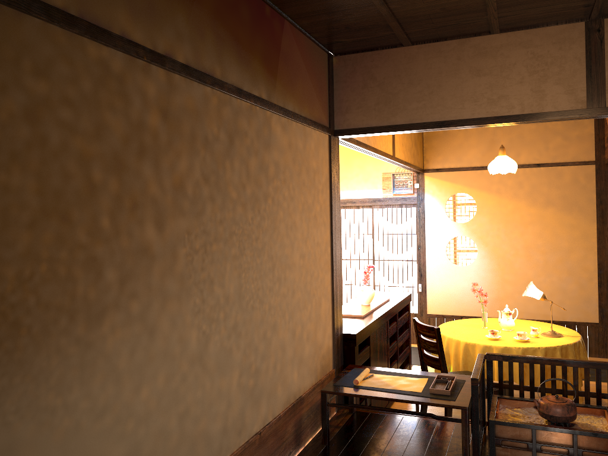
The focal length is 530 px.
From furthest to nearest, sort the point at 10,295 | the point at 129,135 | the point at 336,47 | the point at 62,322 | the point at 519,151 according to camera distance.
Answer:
the point at 519,151
the point at 336,47
the point at 129,135
the point at 62,322
the point at 10,295

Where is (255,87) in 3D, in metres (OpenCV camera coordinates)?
(-0.25, -0.66, 2.76)

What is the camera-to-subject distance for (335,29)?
3.36 m

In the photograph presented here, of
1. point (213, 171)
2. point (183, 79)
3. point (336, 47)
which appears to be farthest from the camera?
point (336, 47)

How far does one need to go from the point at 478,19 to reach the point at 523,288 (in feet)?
15.5

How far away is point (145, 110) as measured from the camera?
1942 millimetres

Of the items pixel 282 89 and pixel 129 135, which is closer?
pixel 129 135

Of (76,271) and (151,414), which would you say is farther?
(151,414)

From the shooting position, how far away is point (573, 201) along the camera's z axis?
6756 millimetres

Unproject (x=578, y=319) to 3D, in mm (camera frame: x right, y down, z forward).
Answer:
(3508, 1369, 6738)

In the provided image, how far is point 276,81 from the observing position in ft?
9.86

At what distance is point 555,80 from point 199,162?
2.38 meters

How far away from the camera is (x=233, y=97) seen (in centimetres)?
254

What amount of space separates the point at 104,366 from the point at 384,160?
170 inches

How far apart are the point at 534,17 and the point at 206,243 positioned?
244cm

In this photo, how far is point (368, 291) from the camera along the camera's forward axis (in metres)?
5.04

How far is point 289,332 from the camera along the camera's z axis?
3.10 meters

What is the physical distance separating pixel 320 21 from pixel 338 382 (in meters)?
2.28

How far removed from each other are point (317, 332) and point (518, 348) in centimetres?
206

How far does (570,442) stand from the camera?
2.72 metres

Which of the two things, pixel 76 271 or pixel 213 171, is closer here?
pixel 76 271

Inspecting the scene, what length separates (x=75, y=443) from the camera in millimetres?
1607

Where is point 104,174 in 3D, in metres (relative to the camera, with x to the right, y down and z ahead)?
(-0.66, -0.13, 1.74)
